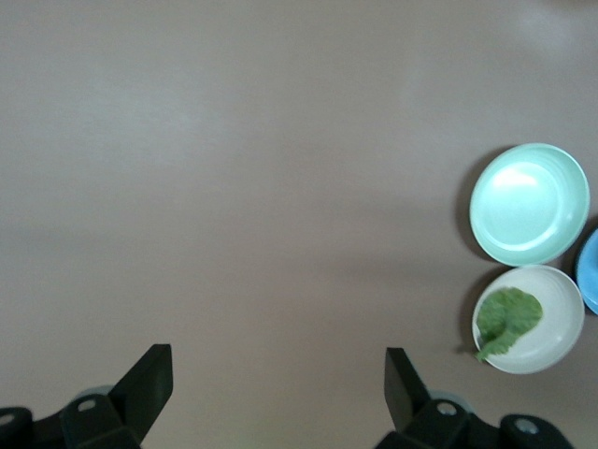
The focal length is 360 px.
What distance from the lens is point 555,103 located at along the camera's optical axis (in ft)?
1.894

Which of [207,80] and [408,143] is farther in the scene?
[408,143]

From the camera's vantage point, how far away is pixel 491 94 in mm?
569

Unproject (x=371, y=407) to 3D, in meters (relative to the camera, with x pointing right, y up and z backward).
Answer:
(0.127, -0.326, -0.657)

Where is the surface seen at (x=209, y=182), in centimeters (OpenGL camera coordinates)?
(-14.4, 7.1, -56.6)

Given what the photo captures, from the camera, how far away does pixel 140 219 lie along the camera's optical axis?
22.41 inches

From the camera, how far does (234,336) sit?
0.615m

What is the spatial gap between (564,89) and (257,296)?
1.966ft

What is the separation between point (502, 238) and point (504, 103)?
21.8cm

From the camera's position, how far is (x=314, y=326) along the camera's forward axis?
621 mm

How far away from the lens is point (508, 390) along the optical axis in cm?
67.0

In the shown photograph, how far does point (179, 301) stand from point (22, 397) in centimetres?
31.7

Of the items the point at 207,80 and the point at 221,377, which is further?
the point at 221,377

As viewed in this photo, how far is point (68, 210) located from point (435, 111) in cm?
59.6

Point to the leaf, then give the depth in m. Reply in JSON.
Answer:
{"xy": [506, 318], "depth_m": 0.628}

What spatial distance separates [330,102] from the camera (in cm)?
55.5

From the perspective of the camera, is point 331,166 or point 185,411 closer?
point 331,166

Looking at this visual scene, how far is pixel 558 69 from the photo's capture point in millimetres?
568
